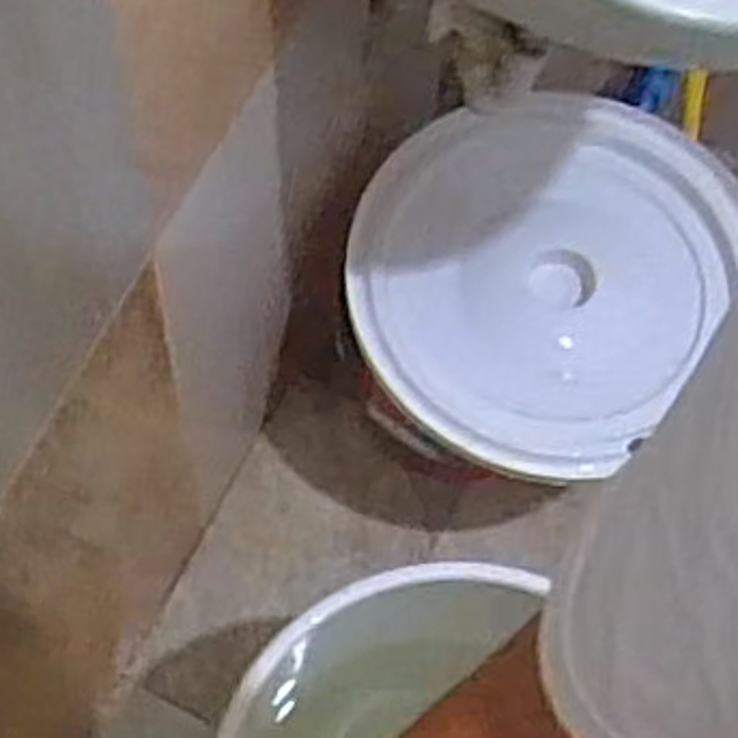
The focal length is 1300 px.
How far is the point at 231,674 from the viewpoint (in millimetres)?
1329

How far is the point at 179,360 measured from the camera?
55.02 inches

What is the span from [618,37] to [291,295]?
2.202ft

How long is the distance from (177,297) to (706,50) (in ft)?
2.221

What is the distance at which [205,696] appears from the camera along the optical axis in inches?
52.04

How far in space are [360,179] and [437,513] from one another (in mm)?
416

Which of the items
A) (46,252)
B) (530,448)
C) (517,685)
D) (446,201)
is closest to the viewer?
(517,685)

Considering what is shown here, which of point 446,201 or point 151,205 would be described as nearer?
point 151,205

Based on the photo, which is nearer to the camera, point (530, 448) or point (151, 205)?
point (151, 205)

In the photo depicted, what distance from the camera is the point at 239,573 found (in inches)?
53.93

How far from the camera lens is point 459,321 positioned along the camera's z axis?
1.211m

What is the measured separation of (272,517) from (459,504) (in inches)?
9.32

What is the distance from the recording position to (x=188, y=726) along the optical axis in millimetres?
1307

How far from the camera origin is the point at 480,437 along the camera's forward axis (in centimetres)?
116.3

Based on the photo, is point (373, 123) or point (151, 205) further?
point (373, 123)

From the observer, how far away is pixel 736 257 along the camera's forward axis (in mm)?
1250

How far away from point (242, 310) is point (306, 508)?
0.226 metres

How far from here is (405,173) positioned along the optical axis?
4.183 feet

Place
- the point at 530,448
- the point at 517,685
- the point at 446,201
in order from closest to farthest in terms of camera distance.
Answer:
the point at 517,685 < the point at 530,448 < the point at 446,201

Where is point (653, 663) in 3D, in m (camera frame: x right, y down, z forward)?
(0.072, 0.075, 0.331)

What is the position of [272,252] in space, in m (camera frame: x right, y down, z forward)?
(-0.101, -0.118, 1.344)

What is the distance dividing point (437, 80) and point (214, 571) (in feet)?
1.794

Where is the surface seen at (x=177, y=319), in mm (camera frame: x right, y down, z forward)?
(-201, -51, 1354)
